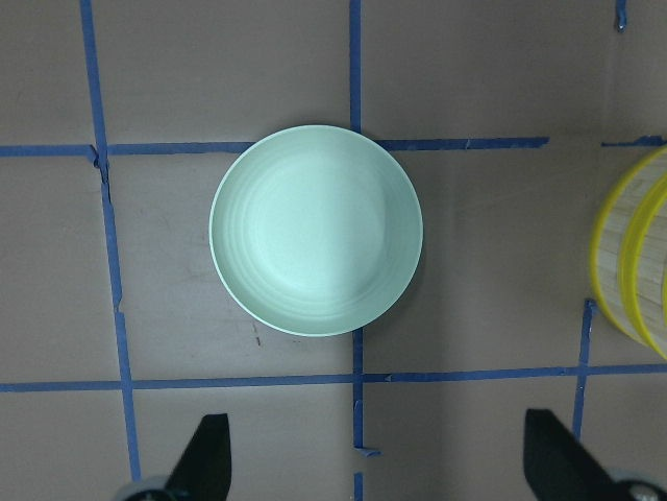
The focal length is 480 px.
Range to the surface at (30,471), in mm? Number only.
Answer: 521
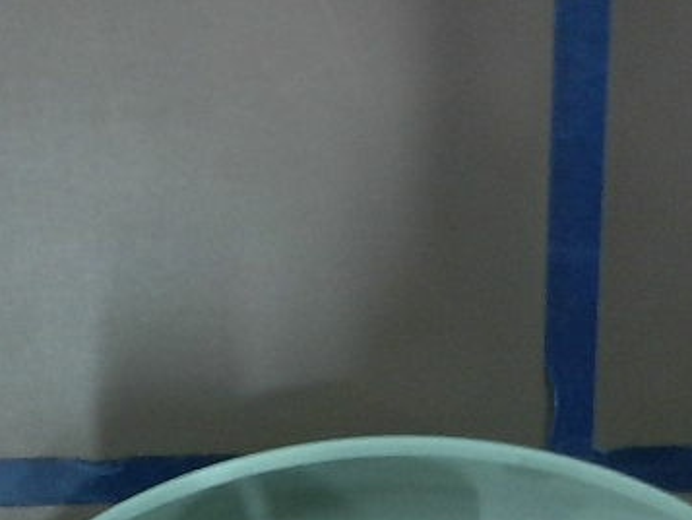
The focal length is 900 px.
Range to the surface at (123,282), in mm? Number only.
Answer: 166
